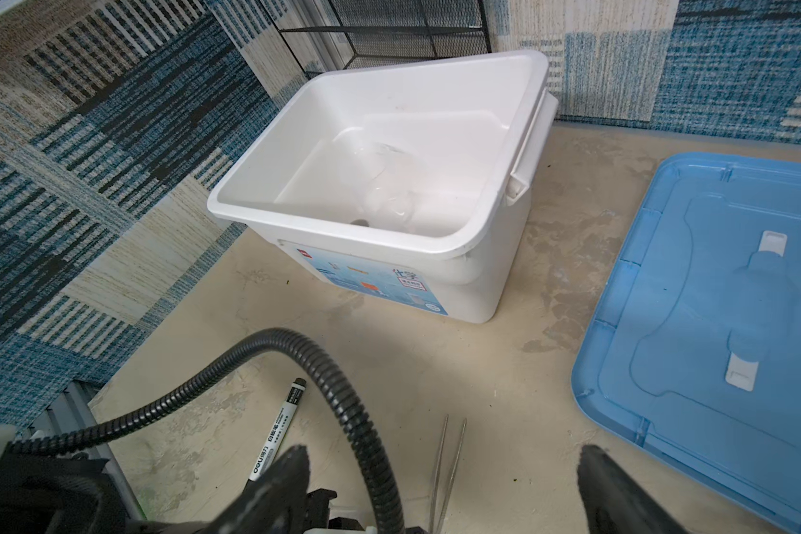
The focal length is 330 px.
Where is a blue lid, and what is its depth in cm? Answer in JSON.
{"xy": [741, 366], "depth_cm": 28.0}
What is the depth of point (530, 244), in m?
0.41
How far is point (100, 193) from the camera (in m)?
0.50
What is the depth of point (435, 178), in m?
0.48
